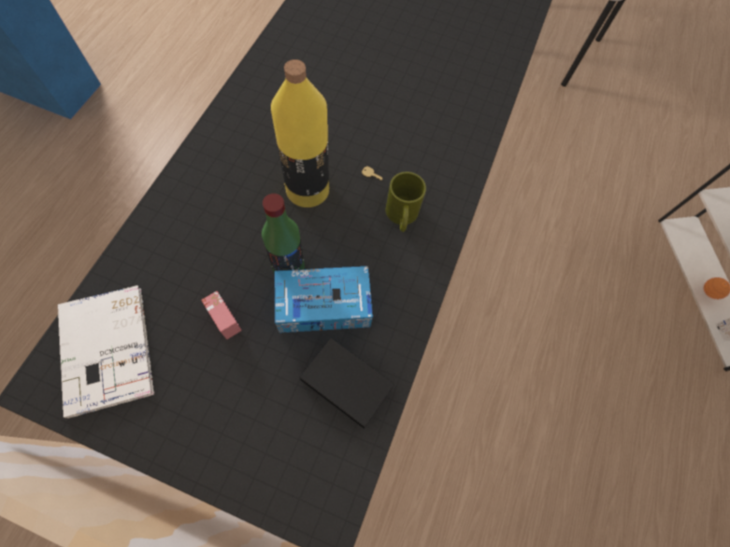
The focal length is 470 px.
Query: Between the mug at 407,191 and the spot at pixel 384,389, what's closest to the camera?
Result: spot at pixel 384,389
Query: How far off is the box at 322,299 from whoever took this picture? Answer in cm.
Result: 79.5
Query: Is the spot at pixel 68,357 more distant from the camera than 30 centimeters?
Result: yes
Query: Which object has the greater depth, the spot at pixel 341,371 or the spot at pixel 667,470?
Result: spot at pixel 667,470
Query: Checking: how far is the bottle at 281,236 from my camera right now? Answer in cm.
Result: 72.3
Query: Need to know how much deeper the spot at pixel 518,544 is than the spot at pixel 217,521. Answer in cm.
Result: 51.5
